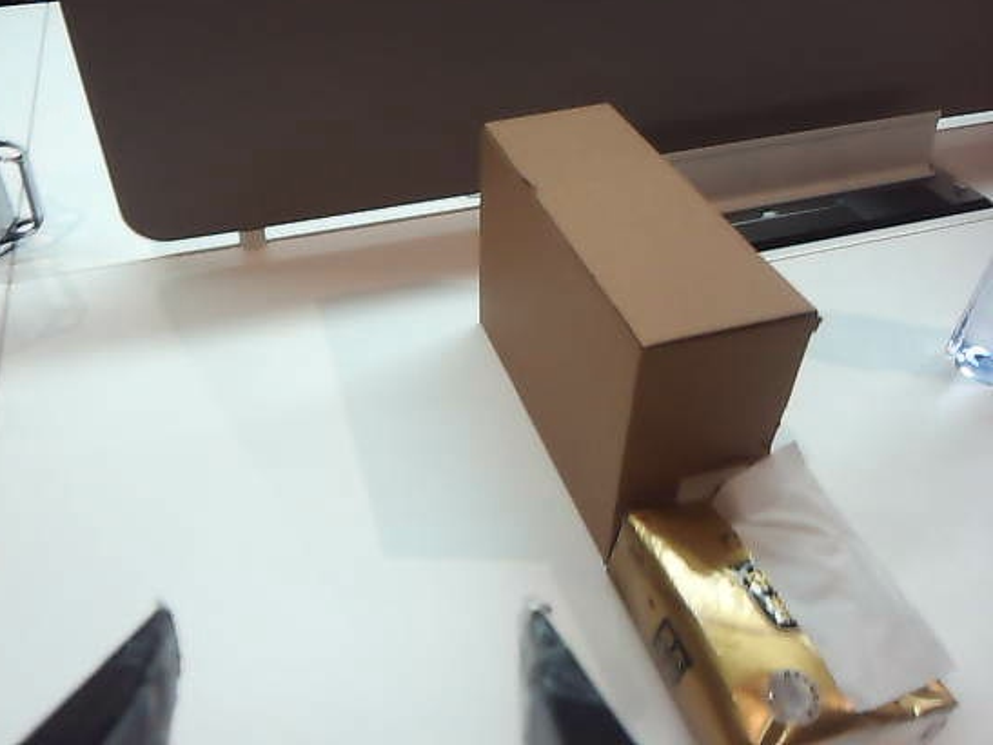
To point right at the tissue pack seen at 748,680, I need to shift 15.1 cm to the right and 24.5 cm down.
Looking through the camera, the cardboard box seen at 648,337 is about 37.6 cm away.
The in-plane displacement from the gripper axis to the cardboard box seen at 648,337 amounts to 10.8 cm to the right and 11.3 cm down.
